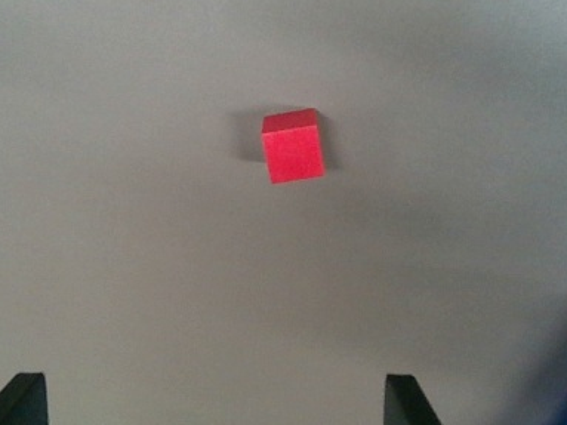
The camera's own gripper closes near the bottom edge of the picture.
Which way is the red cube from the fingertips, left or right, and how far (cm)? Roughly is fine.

Right: 3 cm

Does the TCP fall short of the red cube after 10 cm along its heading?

Yes

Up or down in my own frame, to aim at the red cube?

Up

